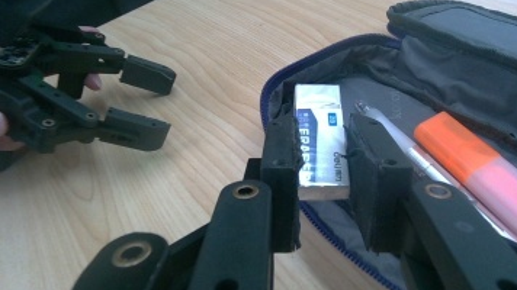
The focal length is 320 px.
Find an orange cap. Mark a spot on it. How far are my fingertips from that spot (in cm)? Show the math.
Where the fingertips would meet: at (320, 141), depth ≈ 11.2 cm
Orange cap: at (459, 150), depth ≈ 16.8 cm
Ahead = object depth - fingertip depth = 16.8 - 11.2 = 5.6 cm
Right of the fingertips ≈ 7.9 cm
Down from the fingertips ≈ 0.8 cm
Total distance = √(ahead² + right² + down²) = √(5.6² + 7.9² + 0.8²) = 9.7 cm
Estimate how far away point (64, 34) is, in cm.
23.3
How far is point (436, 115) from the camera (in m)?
0.186
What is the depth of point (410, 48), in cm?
22.5
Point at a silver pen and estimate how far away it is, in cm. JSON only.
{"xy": [430, 168], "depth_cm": 17.1}
